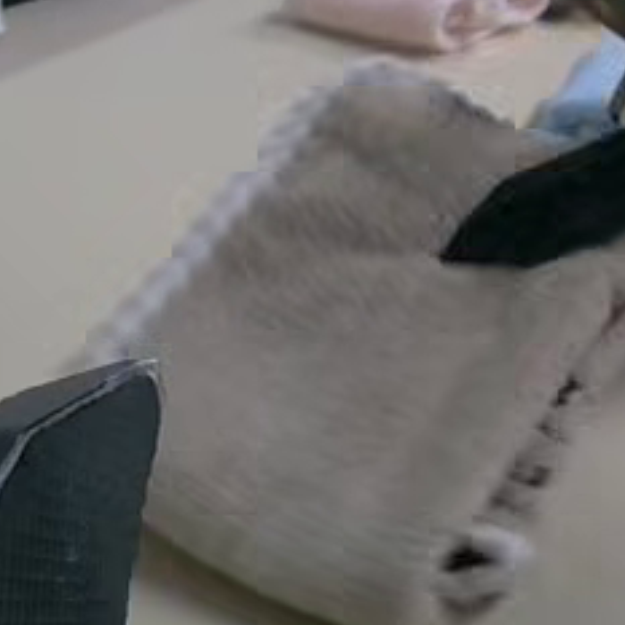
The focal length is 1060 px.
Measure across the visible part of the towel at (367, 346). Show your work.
Real span ≈ 13.1 cm
Opposite edges: (177, 249), (564, 448)
Apparent span = √((564 − 177)² + (448 − 249)²) = 435 px
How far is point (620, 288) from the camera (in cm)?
31.1
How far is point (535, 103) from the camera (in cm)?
61.2
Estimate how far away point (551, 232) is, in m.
0.310
